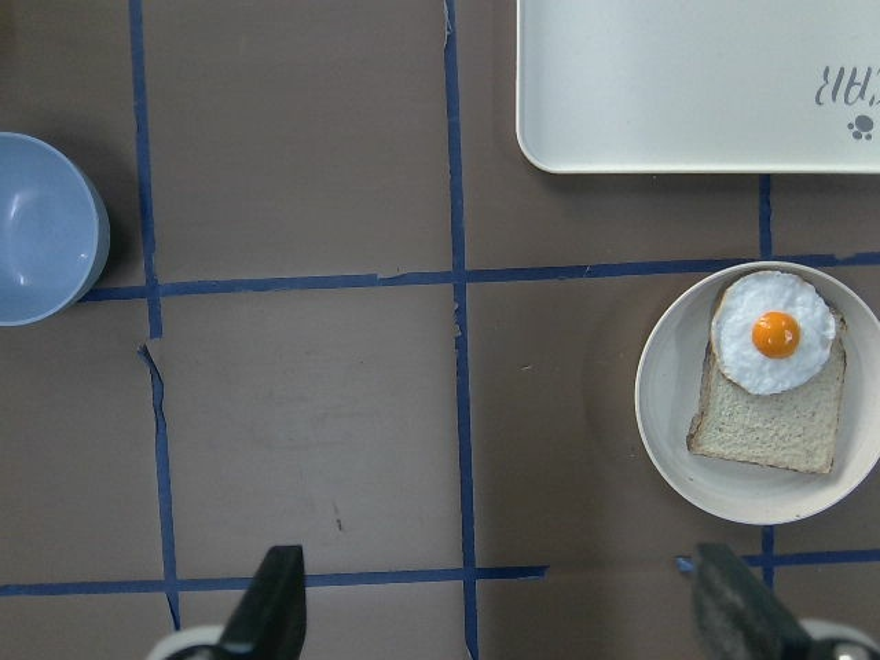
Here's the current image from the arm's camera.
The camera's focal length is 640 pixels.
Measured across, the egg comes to 9.2 centimeters.
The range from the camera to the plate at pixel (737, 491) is 49.8 centimeters.
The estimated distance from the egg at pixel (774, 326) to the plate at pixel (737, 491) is 13.4 centimeters.
